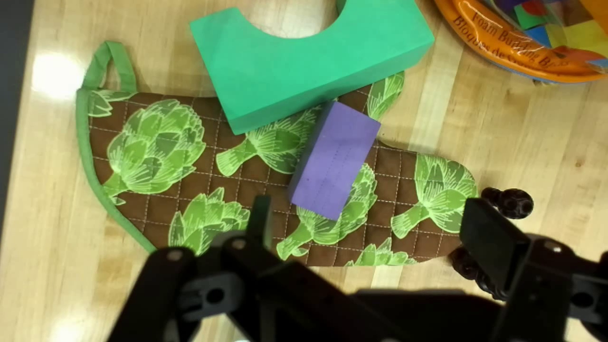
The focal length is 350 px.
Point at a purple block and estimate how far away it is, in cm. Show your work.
Position in the image: (340, 141)
Opposite edges: (309, 209), (355, 110)
Size in pixels = sqrt((355 - 309)^2 + (209 - 110)^2) = 109 px
Actual size: about 7.6 cm
Depth = focal length * actual size / size in pixels = 350 * 7.6 / 109 = 24.4 cm
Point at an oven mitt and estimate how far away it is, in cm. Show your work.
Position in the image: (178, 174)
Opposite edges: (77, 129), (456, 246)
Size in pixels = sqrt((456 - 77)^2 + (246 - 129)^2) = 397 px
Actual size: about 30.7 cm
Depth = focal length * actual size / size in pixels = 350 * 30.7 / 397 = 27.1 cm
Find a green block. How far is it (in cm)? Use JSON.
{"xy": [277, 75], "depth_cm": 23.4}
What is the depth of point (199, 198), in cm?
27.2
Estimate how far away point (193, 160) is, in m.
0.266
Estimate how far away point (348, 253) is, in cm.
28.7
